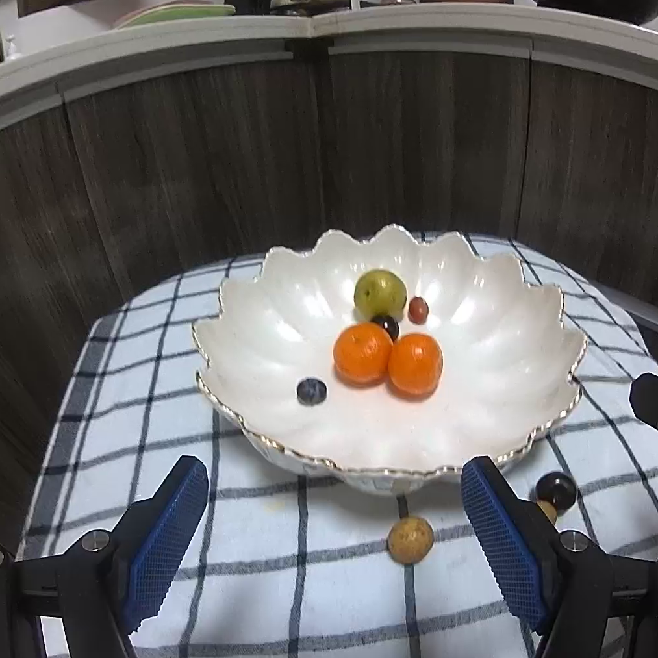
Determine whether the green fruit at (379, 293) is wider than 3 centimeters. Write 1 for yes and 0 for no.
1
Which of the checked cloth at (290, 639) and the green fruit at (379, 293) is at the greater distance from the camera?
green fruit
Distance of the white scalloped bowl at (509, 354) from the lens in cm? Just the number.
31.0
